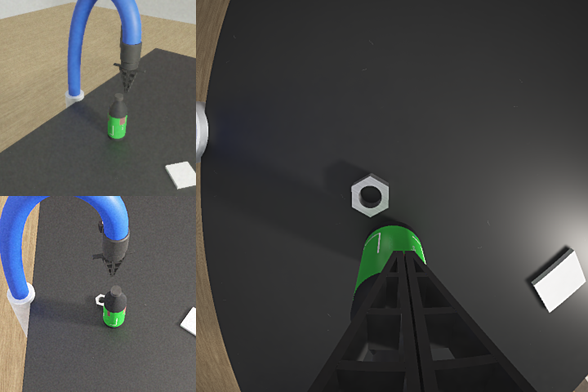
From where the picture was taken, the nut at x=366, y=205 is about 27 centimeters away.
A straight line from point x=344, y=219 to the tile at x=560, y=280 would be 32 centimeters long.
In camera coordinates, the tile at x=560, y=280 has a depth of 31 centimeters.
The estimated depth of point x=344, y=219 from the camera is 29 centimeters.
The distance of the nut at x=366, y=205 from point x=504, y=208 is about 17 centimeters.
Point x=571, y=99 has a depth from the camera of 26 centimeters.
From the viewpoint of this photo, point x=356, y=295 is 18 centimeters away.
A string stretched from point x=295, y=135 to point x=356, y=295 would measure 19 centimeters.
